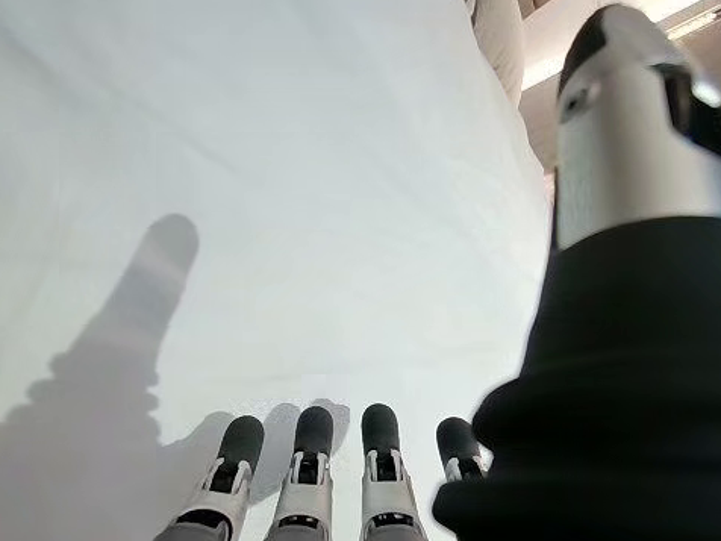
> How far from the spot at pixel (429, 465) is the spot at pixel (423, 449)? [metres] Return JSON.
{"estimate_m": 0.010}
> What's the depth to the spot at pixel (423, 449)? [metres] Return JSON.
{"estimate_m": 0.268}
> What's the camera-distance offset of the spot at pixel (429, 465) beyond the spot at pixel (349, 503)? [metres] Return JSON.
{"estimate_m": 0.047}
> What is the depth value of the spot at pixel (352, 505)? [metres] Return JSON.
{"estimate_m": 0.221}
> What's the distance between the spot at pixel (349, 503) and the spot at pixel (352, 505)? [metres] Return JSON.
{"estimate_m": 0.002}
